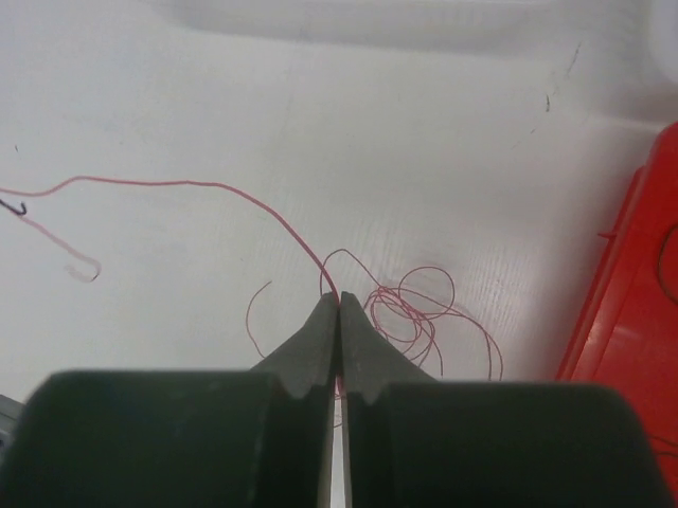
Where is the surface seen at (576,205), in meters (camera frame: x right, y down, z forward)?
(0.193, -0.036, 0.343)

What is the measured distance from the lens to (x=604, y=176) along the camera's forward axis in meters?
0.339

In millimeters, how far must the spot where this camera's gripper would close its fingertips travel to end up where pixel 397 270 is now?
225

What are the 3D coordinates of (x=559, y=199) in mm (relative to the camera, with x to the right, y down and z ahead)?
(180, -41, 346)

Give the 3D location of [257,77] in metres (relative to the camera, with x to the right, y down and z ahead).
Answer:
(-0.083, -0.165, 0.399)

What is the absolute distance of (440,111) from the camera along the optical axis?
0.365 meters

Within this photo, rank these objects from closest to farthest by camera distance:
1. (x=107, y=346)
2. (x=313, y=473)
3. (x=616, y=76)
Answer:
(x=313, y=473)
(x=616, y=76)
(x=107, y=346)

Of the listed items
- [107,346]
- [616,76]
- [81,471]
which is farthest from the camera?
[107,346]

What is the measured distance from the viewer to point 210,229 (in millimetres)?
406

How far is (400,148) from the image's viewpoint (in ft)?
1.217

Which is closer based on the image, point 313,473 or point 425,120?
point 313,473

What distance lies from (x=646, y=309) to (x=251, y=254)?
0.334m

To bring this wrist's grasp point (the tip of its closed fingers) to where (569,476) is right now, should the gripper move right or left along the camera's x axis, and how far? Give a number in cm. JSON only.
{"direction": "right", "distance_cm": 1.8}

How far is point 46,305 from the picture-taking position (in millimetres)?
445

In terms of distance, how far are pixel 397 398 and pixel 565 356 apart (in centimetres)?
35.6

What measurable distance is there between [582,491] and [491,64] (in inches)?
15.34

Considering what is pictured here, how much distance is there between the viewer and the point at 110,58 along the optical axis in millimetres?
431

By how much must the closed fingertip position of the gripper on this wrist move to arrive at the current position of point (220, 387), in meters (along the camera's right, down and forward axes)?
(-0.009, -0.006, -0.115)

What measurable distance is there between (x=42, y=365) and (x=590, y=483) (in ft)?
1.824

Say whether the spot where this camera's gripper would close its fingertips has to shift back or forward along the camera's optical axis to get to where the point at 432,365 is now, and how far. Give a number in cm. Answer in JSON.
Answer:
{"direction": "forward", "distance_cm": 21.0}

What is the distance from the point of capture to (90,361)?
43.3cm

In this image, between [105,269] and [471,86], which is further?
[105,269]

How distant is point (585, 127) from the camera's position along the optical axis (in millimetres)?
343

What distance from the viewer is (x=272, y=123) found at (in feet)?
1.296

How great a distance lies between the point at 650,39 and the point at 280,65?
0.310m

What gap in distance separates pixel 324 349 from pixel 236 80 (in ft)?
1.226
